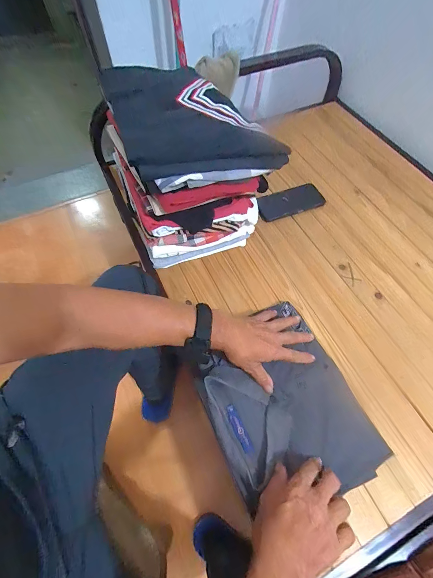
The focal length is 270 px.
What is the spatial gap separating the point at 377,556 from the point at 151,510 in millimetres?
541

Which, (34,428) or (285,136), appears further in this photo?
(285,136)

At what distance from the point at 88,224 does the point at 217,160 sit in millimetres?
894

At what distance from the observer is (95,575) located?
34.5 cm

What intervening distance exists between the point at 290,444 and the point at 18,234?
1.232 meters

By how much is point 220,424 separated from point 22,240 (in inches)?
43.75

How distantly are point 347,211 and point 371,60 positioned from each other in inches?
47.49

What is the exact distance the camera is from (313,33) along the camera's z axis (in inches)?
45.88

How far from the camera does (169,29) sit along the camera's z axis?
1.003m

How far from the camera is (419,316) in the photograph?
0.532 m

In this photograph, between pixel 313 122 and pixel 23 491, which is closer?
pixel 23 491

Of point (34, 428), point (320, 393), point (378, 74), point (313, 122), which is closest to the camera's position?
point (34, 428)

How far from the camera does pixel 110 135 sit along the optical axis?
2.045 feet

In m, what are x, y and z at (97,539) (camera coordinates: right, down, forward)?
(-0.162, 0.340, 0.372)

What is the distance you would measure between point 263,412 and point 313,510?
138 mm

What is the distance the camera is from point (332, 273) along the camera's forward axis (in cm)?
58.7

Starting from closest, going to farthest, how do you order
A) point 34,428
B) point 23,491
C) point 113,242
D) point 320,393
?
point 23,491 < point 34,428 < point 320,393 < point 113,242

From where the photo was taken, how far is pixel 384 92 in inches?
54.52

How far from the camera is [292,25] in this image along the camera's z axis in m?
1.087

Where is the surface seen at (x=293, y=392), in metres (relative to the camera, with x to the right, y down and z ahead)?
(0.128, 0.172, 0.454)

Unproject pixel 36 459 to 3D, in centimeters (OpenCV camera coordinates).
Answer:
(-24.6, 23.3, 37.4)

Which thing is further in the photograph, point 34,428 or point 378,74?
point 378,74

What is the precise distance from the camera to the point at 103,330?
32.8 centimetres
